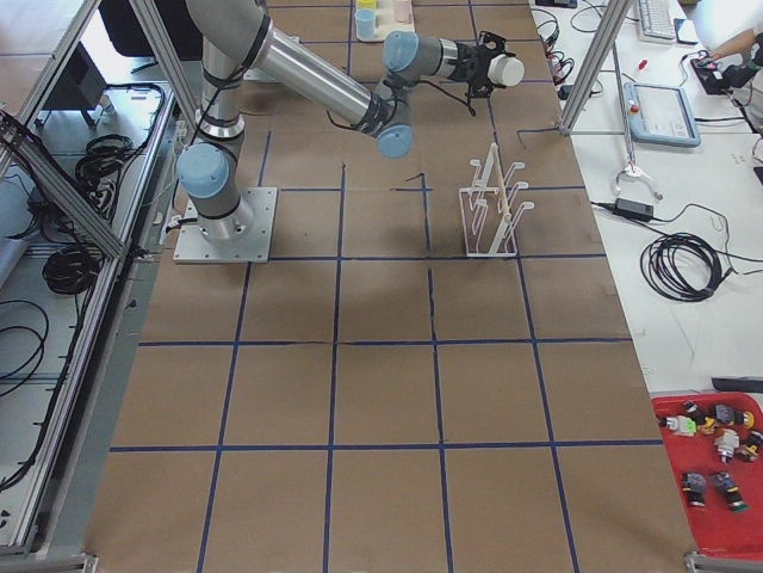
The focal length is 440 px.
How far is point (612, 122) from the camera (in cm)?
153.0
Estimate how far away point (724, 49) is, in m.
1.875
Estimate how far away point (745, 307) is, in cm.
118.1
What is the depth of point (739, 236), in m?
1.289
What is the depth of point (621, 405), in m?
0.980
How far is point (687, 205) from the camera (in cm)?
134.9
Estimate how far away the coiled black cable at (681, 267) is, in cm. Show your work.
Physical size ≈ 20.5 cm
Edge pixels: (655, 238), (707, 296)
Size in pixels = √((707 − 655)² + (296 − 238)²) = 78 px
Depth = focal length × physical size ÷ size in pixels = 440 × 20.5 ÷ 78 = 115.6 cm
